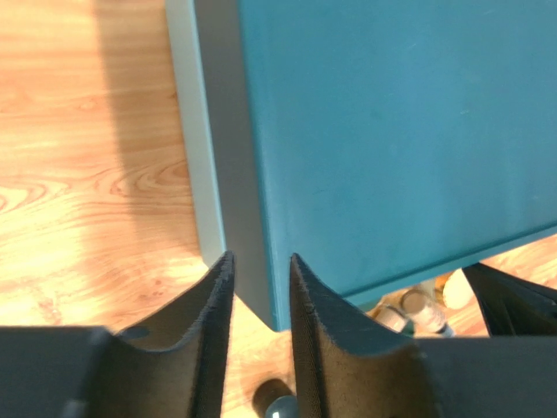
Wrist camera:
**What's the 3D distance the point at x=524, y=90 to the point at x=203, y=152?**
Around 25 cm, point to point.

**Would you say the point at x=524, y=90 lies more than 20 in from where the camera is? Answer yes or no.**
No

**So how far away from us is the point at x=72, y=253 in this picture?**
The depth is 31 cm.

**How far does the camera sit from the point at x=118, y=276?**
33 cm from the camera.

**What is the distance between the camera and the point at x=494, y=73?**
Depth: 28 cm.

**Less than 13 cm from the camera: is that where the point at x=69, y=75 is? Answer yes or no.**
No

